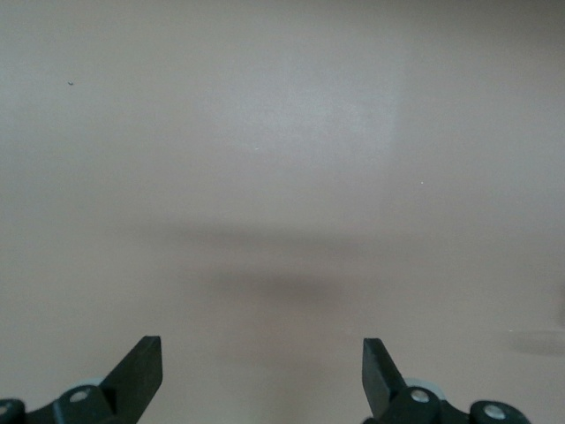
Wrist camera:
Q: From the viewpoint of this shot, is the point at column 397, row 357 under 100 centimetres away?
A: yes
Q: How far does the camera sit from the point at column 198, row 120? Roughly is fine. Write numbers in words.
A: fifty-five centimetres
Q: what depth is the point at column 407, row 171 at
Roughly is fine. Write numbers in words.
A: fifty-five centimetres
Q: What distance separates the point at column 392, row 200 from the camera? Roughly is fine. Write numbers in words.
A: fifty-six centimetres
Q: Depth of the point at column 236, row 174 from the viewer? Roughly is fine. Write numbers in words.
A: fifty-six centimetres
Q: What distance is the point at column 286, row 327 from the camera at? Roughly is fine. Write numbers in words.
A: sixty centimetres
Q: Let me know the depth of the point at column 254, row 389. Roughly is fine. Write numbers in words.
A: sixty-two centimetres
